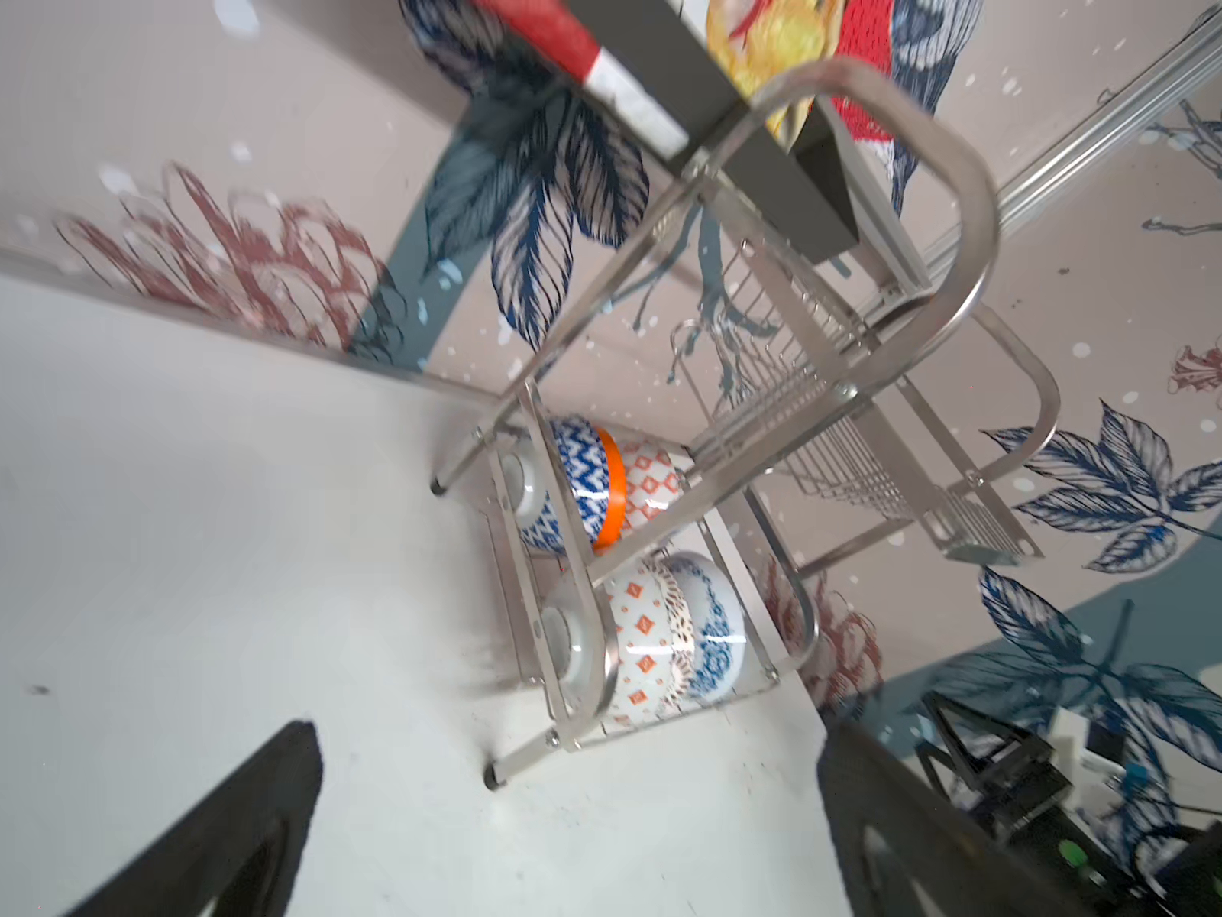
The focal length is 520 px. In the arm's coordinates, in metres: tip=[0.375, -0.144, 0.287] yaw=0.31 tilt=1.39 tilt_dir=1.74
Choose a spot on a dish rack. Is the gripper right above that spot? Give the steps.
Dish rack: pixel (796, 418)
Spot straight below the gripper: below the picture
Error right in the picture ≈ 0.112 m
Error up in the picture ≈ 0.149 m
Picture right, in the arm's axes = (cos(yaw), sin(yaw)) = (cos(0.31), sin(0.31)) = (0.952, 0.305)
Picture up, in the arm's axes = (-sin(yaw), cos(yaw)) = (-0.305, 0.952)
Move = error right × picture right + error up × picture up = 0.112 × (0.952, 0.305) + 0.149 × (-0.305, 0.952) = (0.061, 0.176) m
Goal = tip + move = (0.375, -0.144) + (0.061, 0.176) = (0.436, 0.032) m
Distance to move = √(0.061² + 0.176²) = 0.186 m
Lined up (within 0.02 m)? 0.186 ≥ 0.02, so no
